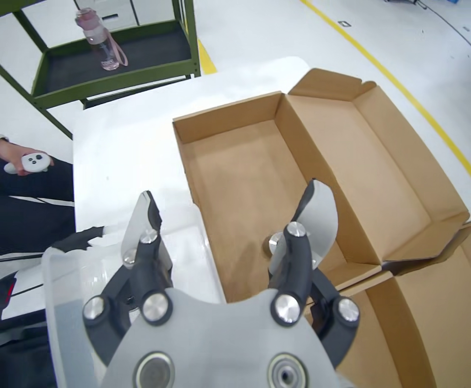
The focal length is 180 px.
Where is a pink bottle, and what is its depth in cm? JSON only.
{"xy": [98, 36], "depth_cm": 61.5}
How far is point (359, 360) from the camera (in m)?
0.227
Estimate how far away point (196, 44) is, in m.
0.633
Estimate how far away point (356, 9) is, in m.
1.863
